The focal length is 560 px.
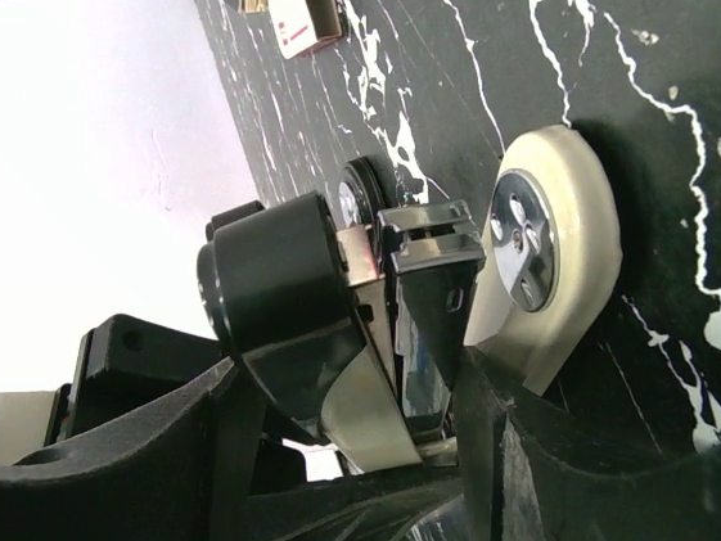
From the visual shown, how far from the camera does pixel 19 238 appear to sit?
75.8 cm

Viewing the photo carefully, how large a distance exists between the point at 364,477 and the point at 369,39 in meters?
0.141

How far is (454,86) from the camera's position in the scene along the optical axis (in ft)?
0.462

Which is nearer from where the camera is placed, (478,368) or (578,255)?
(578,255)

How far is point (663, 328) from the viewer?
0.093m

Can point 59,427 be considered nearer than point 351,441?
No

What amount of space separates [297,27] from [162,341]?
137 mm

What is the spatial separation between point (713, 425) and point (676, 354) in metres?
0.013

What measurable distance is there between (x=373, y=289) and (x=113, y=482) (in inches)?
2.66

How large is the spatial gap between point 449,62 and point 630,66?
0.063 m

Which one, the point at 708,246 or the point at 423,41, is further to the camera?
the point at 423,41

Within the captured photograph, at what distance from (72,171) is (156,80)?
0.568 feet

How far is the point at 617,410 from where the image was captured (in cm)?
11.3

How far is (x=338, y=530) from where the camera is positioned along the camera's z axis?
0.172m

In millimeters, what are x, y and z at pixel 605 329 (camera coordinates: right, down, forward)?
(49, 12, 109)

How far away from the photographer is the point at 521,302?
0.115 meters

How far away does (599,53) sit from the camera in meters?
0.090

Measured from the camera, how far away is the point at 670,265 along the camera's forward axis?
3.45 inches

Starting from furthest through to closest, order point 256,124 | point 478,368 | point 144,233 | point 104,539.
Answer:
point 144,233
point 256,124
point 478,368
point 104,539

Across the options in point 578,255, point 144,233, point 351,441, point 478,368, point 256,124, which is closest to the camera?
point 578,255

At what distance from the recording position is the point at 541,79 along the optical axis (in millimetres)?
106

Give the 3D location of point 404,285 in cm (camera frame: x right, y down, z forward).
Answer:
(0.9, 0.3, 11.8)

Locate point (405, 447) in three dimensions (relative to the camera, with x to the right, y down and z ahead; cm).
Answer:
(1.3, 5.0, 15.6)
